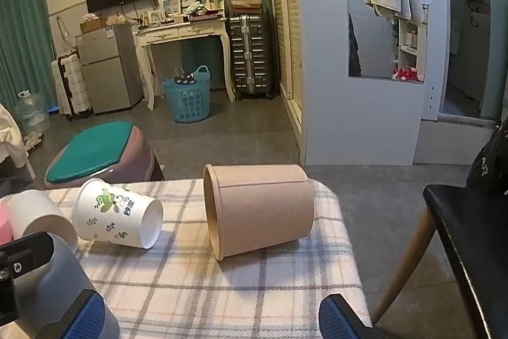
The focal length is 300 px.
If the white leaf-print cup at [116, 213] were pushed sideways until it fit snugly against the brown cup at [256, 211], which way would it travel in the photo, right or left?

right

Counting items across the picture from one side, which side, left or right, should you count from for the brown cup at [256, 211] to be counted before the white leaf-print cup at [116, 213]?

right

